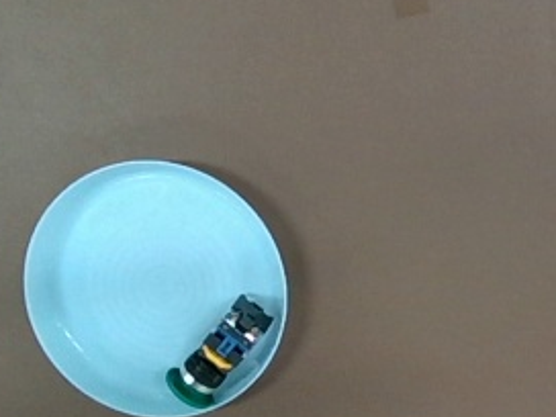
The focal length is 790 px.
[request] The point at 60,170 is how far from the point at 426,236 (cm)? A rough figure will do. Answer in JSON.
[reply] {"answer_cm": 26}
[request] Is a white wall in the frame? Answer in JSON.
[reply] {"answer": false}
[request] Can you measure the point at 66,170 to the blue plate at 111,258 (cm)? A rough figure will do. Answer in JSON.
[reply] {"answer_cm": 7}
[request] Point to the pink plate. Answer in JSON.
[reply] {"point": null}
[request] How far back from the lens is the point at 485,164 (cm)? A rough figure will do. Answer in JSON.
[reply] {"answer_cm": 54}
